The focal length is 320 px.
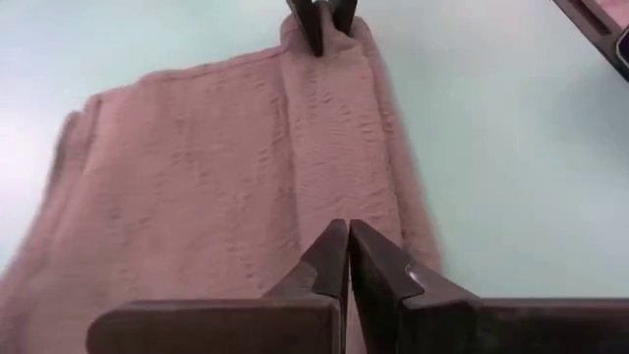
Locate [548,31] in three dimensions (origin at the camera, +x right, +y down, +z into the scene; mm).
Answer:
(172, -110, 233)

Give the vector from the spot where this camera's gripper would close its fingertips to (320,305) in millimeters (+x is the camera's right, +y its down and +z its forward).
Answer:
(-10, -5, -74)

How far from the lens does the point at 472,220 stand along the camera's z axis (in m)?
0.18

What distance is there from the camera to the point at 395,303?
0.06 m

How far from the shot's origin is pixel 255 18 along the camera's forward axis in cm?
32.6

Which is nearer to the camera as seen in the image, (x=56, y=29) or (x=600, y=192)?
(x=600, y=192)

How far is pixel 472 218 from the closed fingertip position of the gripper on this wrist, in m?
0.11

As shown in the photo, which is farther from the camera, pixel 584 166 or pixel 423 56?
pixel 423 56

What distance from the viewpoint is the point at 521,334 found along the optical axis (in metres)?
0.04

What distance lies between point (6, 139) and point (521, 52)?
0.47 metres

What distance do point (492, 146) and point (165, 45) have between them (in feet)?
1.08

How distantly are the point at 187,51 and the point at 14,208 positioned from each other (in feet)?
0.67

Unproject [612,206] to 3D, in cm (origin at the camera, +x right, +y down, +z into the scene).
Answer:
(16.0, 1.4, 17.0)

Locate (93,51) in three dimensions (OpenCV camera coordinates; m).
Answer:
(-0.260, -0.150, 0.367)

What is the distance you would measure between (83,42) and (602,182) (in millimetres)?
517

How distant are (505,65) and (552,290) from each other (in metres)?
0.16

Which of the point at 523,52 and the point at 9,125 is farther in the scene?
the point at 9,125

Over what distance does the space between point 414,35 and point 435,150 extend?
11.6 centimetres

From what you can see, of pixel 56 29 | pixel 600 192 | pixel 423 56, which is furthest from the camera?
pixel 56 29

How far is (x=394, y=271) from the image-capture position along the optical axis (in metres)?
0.07

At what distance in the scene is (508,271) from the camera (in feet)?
0.55

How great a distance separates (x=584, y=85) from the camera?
8.12 inches

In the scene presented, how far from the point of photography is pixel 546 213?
177 millimetres

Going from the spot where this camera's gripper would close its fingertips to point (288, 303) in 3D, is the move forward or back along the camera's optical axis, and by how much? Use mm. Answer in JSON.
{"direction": "back", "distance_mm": 74}

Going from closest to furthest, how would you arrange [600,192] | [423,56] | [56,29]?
[600,192], [423,56], [56,29]

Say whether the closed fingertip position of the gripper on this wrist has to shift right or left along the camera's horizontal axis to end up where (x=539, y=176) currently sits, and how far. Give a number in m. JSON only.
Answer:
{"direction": "right", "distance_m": 0.122}

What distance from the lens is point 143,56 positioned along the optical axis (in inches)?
13.34
